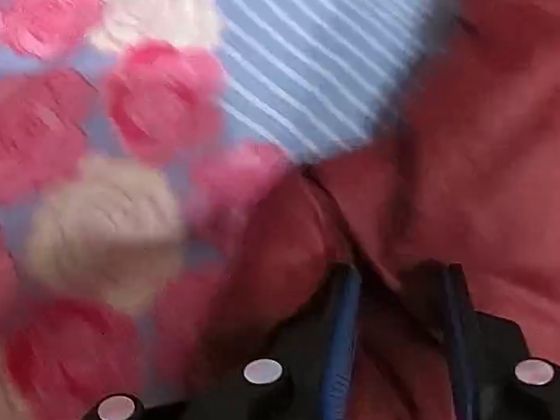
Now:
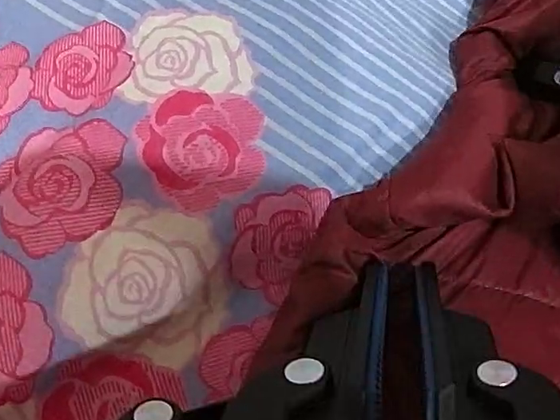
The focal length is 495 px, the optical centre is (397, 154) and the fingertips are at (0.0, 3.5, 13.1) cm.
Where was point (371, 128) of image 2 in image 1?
[333, 91]
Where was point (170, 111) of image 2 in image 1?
[137, 62]
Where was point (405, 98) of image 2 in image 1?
[371, 63]
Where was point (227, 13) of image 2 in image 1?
out of view
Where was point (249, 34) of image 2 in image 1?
out of view
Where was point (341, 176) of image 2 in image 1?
[299, 140]
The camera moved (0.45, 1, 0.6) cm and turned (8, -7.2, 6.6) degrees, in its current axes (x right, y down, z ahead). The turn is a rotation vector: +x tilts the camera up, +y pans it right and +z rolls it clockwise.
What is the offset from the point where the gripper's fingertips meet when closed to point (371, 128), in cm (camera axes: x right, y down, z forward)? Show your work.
Match in image 1: (333, 91)
Lens distortion: small
With the camera's turn undone = (333, 91) rotated by (-8, 7.2, -6.6) degrees = (393, 165)
Parallax in y = 165 − 128 = 37 px
Pixels from centre = 165 − 154 = 11 px
Depth = (focal length × move down − pixels from centre × move ahead) ÷ parallax = (495 × 1 − 11 × 0.6) ÷ 37 = (495 − 6.6) ÷ 37 = 488.4 ÷ 37 = 13.2 cm
Right of the camera = (x − centre x) × depth ÷ focal length = (371 − 397) × 13.2 ÷ 495 = -0.7 cm
Down from the camera = (y − centre y) × depth ÷ focal length = (128 − 154) × 13.2 ÷ 495 = -0.7 cm
From the fingertips = (right, down, depth) − fingertips = (-0.7, -0.7, 13.2) − (0.0, 3.5, 13.1) = (-0.7, -4.2, 0.1) cm
Between the fingers? no
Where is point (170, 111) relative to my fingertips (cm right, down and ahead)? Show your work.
Match in image 1: (137, 62)
Lens distortion: too large to triangulate
Depth by eye ≈ 11.2 cm
Right of the camera ≈ -5.6 cm
Down from the camera ≈ -1.1 cm
From the fingertips = (right, down, depth) − fingertips = (-5.6, -1.1, 11.2) − (0.0, 3.5, 13.1) = (-5.6, -4.6, -1.9) cm
Between the fingers? no
